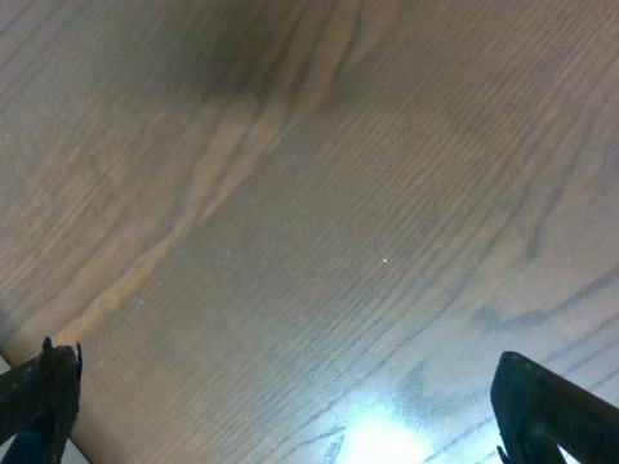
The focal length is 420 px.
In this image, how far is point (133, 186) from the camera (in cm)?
31.9

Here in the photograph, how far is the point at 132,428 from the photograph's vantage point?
32.0 cm

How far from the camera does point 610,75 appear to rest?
0.28m

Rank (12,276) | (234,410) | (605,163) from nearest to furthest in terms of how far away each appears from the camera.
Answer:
1. (605,163)
2. (234,410)
3. (12,276)

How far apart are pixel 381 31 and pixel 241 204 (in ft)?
0.52

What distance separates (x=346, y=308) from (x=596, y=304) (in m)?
0.16

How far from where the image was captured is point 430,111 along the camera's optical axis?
0.959 feet

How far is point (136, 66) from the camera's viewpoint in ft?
1.04

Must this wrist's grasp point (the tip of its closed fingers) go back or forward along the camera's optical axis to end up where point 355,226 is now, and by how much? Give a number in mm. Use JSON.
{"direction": "forward", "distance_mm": 204}

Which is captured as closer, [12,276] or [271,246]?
[271,246]

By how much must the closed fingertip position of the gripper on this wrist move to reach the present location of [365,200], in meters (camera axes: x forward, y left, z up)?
(0.203, -0.045, 0.057)

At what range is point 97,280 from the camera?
323mm

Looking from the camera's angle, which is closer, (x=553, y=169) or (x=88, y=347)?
(x=553, y=169)

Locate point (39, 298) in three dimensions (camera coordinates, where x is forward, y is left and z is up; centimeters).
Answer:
(33.0, 22.2, -5.5)

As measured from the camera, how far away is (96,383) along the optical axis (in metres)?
0.32

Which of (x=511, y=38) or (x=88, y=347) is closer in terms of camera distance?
(x=511, y=38)

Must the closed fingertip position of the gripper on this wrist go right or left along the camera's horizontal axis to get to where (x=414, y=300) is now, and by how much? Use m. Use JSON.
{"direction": "right", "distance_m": 0.078}

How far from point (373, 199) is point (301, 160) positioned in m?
0.06

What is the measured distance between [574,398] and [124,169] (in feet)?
1.05

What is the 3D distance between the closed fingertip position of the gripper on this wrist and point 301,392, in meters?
0.23

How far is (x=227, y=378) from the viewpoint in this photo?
311mm

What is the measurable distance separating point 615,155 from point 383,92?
154mm

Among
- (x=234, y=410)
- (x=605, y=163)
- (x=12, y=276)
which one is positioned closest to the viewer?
(x=605, y=163)

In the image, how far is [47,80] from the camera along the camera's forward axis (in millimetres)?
328

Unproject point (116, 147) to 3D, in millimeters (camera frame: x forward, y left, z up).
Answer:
(320, 152, 67)

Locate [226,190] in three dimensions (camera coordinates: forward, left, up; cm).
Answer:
(31.0, 6.2, 3.1)
